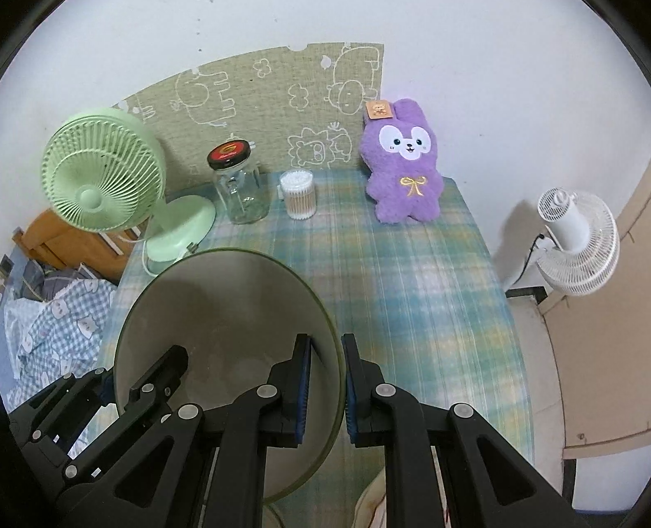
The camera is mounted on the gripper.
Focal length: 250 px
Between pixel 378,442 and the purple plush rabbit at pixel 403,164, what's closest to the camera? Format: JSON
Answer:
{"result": "pixel 378,442"}
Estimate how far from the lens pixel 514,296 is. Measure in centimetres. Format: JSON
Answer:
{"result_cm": 107.6}
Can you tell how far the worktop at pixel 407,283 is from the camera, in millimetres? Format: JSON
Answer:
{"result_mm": 359}
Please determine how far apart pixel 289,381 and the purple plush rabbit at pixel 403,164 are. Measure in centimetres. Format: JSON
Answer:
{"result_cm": 37.6}
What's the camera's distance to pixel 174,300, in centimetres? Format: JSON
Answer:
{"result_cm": 13.2}
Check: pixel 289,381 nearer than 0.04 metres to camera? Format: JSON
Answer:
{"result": false}
